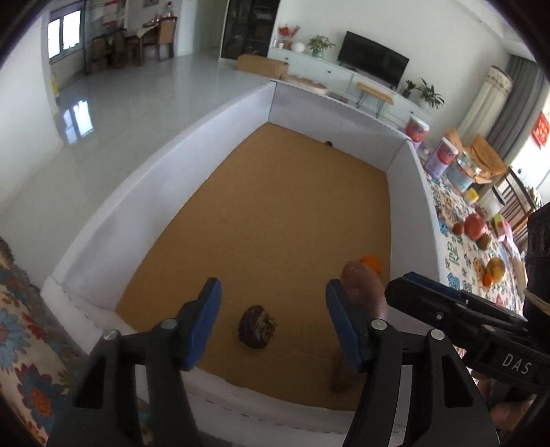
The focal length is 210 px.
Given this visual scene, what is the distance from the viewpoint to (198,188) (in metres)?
0.272

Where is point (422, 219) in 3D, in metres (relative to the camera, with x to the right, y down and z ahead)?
(0.190, -0.010, 0.219)

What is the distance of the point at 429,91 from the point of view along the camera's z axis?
170.9cm

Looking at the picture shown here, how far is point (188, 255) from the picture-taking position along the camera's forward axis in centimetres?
21.6

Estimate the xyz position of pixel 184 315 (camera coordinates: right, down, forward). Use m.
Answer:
(-0.040, 0.040, 0.085)

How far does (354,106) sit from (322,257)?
2.582 meters

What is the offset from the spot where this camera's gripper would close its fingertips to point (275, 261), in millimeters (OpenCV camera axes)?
(4, 2, 104)

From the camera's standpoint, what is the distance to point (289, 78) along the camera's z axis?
2.150 meters

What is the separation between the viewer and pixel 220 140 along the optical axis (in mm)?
267

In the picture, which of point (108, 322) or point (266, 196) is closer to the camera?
point (108, 322)

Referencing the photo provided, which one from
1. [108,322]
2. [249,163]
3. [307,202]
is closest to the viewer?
[108,322]

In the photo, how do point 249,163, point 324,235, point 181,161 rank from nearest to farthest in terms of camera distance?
point 181,161 < point 324,235 < point 249,163

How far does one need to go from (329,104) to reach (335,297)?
1.217 feet

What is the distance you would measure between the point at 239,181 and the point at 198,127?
107 mm

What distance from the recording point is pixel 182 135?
0.185 metres

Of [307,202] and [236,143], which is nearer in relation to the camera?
[307,202]

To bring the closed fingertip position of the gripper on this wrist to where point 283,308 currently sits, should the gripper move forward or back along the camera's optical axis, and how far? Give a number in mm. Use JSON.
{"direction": "forward", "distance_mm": 74}

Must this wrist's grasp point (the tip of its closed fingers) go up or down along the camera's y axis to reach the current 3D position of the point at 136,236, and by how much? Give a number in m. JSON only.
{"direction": "up", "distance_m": 0.027}

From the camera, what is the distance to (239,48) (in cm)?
223.4

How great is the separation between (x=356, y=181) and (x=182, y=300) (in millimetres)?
332

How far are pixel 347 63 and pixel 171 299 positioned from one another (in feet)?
10.031

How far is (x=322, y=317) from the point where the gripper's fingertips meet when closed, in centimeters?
11.0

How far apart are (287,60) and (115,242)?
3.062m

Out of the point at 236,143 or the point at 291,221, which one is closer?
the point at 291,221

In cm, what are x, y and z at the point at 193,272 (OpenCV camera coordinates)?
(-8.2, 4.7, 20.6)

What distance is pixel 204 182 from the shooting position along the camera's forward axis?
281 mm

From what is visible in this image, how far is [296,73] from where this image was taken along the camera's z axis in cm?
228.8
